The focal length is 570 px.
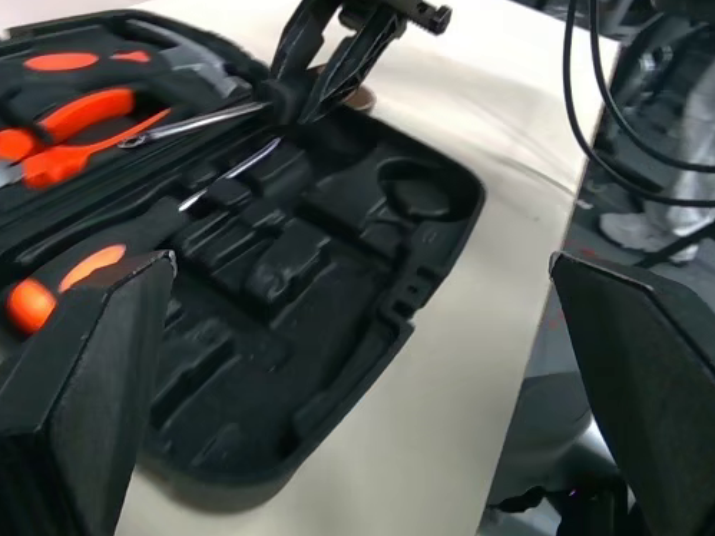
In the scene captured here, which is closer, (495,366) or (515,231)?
(495,366)

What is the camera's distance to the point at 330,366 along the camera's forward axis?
0.711ft

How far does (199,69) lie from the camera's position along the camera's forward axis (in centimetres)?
33.7

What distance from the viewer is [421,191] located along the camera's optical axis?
12.60 inches

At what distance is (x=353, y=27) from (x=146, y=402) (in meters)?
0.275

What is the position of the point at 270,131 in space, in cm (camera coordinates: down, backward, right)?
(-7.7, -31.2, -5.0)

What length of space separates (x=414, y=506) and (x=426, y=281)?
95 mm

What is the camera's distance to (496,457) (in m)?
0.220

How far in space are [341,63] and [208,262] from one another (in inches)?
5.68

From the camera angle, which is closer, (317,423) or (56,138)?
(317,423)

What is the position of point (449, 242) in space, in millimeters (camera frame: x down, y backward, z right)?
(-13, -283, 44)

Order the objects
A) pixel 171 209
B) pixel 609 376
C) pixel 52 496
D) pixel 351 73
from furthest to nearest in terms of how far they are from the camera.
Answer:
pixel 351 73 > pixel 171 209 > pixel 609 376 > pixel 52 496

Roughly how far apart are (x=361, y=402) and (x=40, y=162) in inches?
6.69

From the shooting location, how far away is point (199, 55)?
34.4 centimetres

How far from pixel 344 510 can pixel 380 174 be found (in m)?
0.185

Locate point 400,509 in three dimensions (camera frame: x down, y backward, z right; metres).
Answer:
(0.081, -0.194, 0.014)

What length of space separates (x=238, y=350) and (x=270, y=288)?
0.103 ft

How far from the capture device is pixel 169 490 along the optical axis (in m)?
0.172

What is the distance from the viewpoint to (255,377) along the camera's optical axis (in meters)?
0.203

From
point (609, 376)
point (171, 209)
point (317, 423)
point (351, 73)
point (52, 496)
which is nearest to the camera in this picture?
point (52, 496)

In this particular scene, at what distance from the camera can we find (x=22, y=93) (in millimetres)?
261

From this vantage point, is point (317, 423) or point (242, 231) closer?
point (317, 423)

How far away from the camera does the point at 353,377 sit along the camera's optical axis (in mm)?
208
